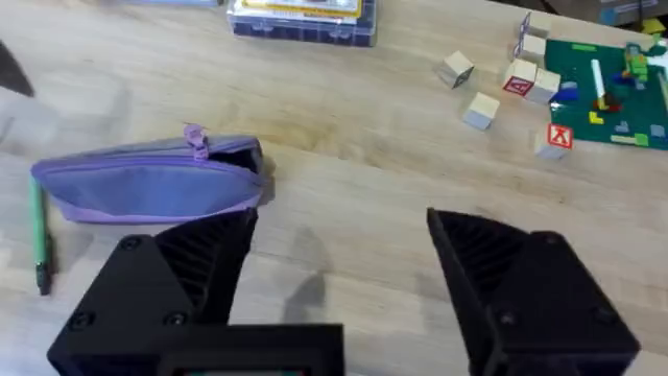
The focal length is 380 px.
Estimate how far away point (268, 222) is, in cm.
43.3
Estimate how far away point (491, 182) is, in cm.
46.6
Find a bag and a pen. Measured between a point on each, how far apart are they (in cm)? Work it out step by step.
Bag: pixel (146, 188), depth: about 37.2 cm
Pen: pixel (39, 235), depth: about 40.6 cm
Offset across the image: about 14.2 cm
Depth offset = 40.6 - 37.2 = 3.4 cm
Straight-line distance = sqrt(offset across the image^2 + depth offset^2) = sqrt(14.2^2 + 3.4^2) = 14.6 cm
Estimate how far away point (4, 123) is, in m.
0.462
